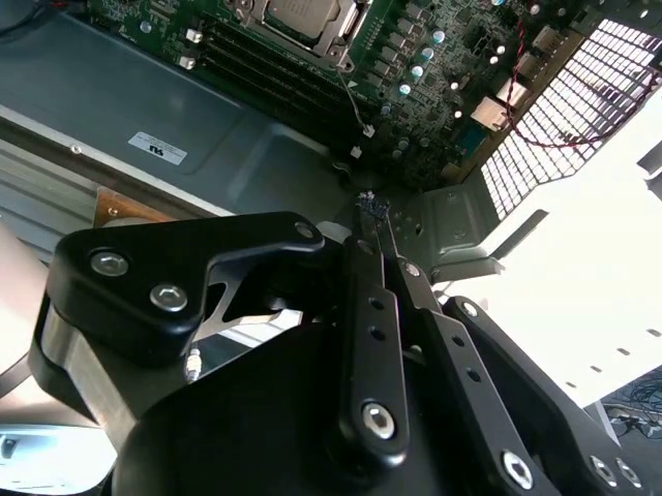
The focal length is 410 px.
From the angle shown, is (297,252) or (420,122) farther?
(420,122)

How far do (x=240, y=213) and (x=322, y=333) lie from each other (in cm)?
15.3

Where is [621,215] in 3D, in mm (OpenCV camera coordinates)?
(269, -28, 375)

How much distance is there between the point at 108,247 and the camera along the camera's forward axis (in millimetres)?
79

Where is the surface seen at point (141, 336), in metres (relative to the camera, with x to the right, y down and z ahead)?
(-0.032, 0.015, 0.069)

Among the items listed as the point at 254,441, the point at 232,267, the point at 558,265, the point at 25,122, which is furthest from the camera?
the point at 558,265

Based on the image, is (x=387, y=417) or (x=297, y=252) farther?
(x=297, y=252)

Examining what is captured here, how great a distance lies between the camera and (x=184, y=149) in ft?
0.823

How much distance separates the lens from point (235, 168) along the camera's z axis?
10.31 inches

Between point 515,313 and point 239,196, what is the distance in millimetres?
361

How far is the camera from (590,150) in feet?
0.592

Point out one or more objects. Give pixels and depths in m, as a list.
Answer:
- shiny cpu cover (341, 29): 0.280 m
- point (369, 210): 0.150 m

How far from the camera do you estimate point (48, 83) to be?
0.772 feet

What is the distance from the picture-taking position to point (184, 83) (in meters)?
0.309

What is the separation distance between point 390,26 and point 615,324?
0.410 meters

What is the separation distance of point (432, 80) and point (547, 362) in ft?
1.282

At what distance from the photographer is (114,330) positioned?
0.070 metres

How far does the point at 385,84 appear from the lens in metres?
0.304
